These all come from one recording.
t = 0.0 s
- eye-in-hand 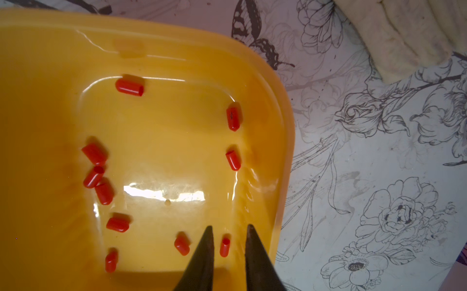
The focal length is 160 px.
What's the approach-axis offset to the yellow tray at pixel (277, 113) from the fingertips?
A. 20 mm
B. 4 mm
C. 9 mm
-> A
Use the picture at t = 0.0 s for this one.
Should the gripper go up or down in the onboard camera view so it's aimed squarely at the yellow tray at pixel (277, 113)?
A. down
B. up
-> B
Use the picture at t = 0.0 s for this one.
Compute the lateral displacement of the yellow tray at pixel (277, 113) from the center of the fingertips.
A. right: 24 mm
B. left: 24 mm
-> A
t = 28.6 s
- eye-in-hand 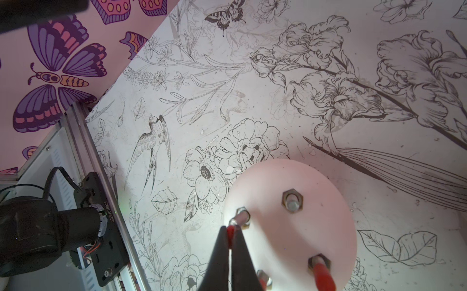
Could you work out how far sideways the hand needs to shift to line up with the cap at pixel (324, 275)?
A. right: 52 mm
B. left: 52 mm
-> A
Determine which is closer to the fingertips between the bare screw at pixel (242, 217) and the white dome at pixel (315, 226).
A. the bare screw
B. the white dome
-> A
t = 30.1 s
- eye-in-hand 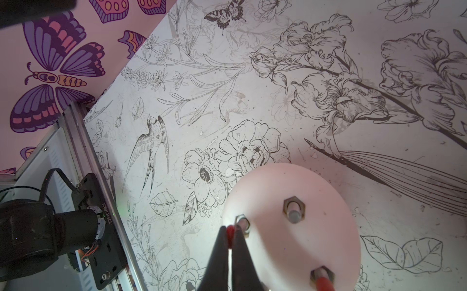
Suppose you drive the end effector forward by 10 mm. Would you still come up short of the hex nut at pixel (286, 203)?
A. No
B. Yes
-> B
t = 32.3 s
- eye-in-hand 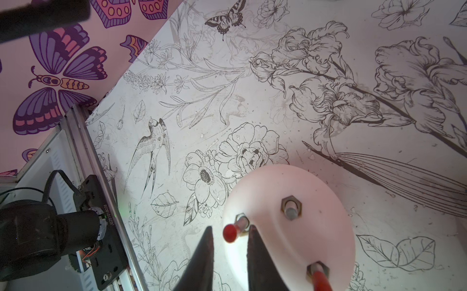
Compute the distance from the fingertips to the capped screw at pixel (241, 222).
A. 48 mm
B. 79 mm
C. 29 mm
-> C
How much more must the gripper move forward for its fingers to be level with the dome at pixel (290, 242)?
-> 8 mm
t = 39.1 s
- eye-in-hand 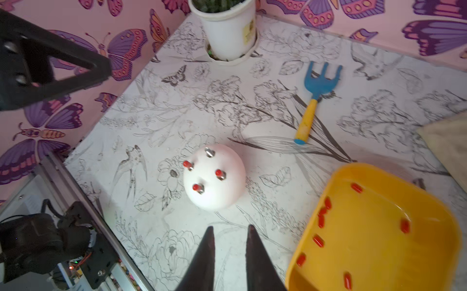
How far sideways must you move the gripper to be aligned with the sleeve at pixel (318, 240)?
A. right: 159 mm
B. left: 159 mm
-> A
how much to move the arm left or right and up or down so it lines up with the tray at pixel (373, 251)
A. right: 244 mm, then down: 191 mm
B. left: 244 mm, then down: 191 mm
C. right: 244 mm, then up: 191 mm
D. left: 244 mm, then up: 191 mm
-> A
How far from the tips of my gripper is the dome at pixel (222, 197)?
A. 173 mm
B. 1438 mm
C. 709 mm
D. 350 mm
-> A
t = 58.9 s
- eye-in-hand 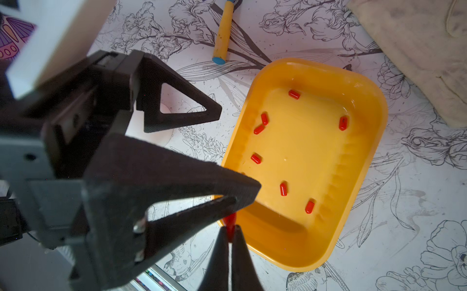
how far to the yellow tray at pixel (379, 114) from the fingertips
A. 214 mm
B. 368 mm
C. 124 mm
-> A
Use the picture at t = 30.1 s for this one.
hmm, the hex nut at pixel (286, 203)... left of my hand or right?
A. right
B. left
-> A
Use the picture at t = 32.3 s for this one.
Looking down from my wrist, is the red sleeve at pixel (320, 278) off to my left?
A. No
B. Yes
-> A
